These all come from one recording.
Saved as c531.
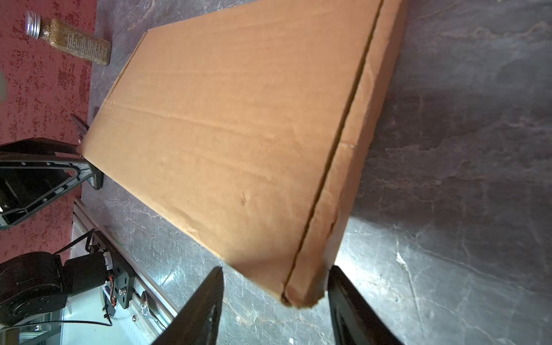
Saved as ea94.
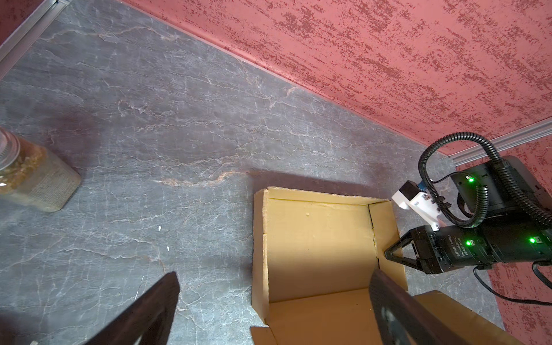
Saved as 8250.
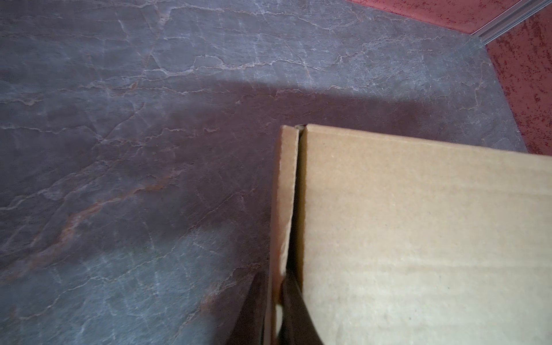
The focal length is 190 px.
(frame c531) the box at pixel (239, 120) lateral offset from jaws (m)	left 0.017
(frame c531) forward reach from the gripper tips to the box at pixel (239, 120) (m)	0.048
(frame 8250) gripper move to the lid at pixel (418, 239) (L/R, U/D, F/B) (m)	right 0.082, up 0.007, forward 0.019
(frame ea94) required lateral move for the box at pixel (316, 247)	right
